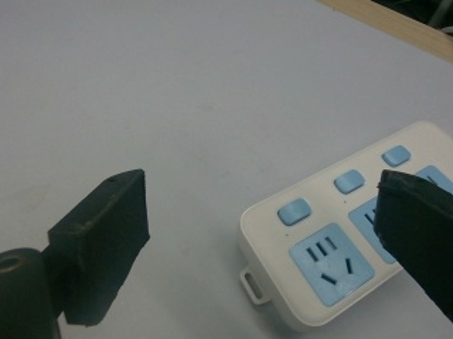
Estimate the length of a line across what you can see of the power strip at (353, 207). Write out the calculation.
True span ~ 6.8 cm
Edge pixels: (326, 169), (398, 270)
Span in the image = sqrt((398 - 326)**2 + (270 - 169)**2) = 124 px
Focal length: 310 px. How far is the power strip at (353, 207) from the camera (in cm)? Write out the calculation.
Distance from the camera = focal length * true span / span in the image = 310 * 6.8 / 124 = 17.0 cm
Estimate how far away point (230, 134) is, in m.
0.245
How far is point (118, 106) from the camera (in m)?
0.256
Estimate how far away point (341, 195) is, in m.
0.184
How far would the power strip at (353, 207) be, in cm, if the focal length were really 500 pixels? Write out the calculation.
Distance from the camera = focal length * true span / span in the image = 500 * 6.8 / 124 = 27.4 cm
